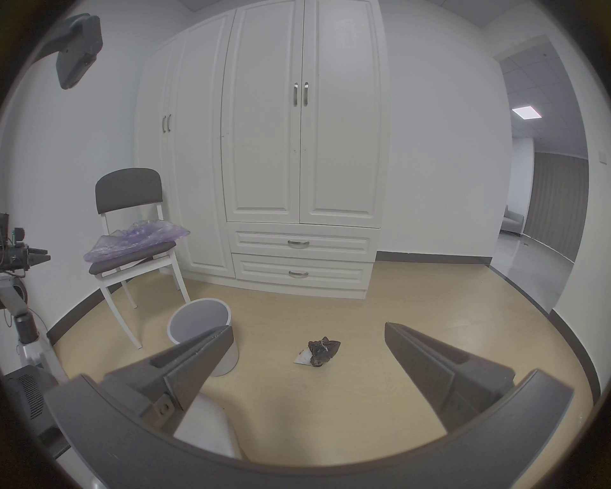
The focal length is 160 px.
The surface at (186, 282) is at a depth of 101.9 centimetres.
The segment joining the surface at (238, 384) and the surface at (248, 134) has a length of 104.2 centimetres.
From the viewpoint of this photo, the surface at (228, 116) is 62.6 centimetres away.
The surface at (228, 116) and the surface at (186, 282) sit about 109.0 centimetres from each other.
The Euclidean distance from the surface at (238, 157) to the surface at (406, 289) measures 129.7 centimetres.
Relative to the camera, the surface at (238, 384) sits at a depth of 46.5 centimetres.
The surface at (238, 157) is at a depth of 70.3 centimetres.
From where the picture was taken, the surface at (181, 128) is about 65.4 centimetres away.
